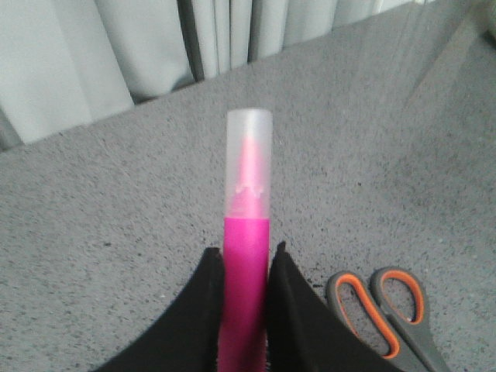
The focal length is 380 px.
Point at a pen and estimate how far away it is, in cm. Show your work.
Position in the image: (246, 224)
Edge pixels: (224, 239), (268, 241)
Span in pixels = sqrt((268 - 224)^2 + (241 - 239)^2) = 44 px
True span: about 1.3 cm
Depth = focal length * true span / span in pixels = 380 * 1.3 / 44 = 11.2 cm
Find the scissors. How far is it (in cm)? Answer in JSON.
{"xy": [412, 352], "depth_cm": 27.1}
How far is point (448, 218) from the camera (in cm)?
36.5
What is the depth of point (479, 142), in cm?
44.7
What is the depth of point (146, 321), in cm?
28.0
